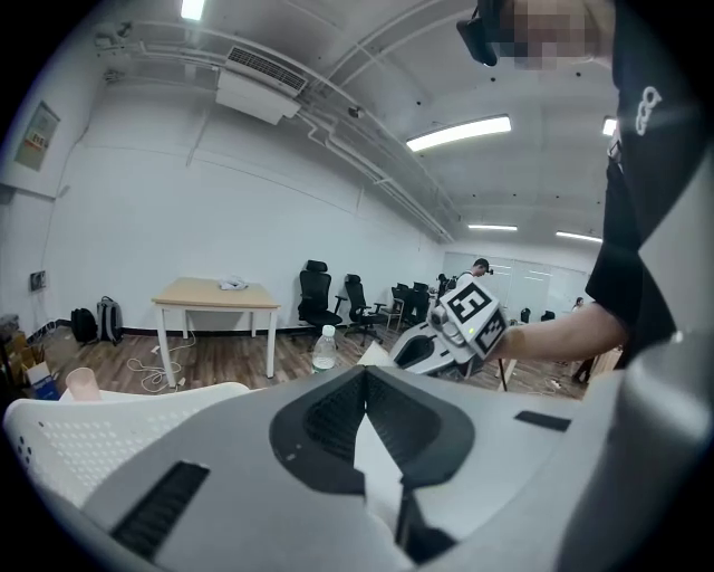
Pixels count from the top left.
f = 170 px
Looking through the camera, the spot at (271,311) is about 1.35 metres away.
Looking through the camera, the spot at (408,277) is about 4.51 metres away.
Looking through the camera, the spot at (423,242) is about 4.78 metres away.
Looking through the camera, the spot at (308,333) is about 2.67 metres away.
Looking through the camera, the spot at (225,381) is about 1.15 metres away.
